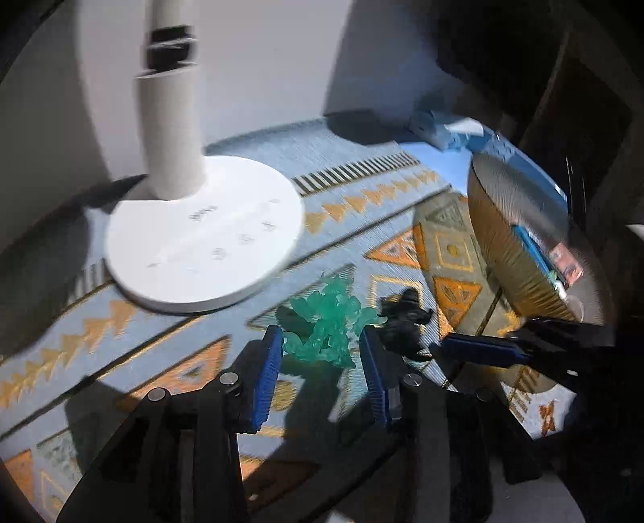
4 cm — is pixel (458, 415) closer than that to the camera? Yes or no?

no

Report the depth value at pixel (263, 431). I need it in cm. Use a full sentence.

The z-distance from the camera to pixel (263, 431) is 10 cm.

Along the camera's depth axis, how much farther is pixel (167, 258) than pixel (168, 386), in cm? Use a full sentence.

Along the depth axis, pixel (167, 258) lies beyond pixel (168, 386) by 3 cm.

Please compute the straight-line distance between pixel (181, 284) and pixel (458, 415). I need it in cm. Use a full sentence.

Measured in 3D, the distance from pixel (181, 284) to pixel (458, 415) is 15 cm.

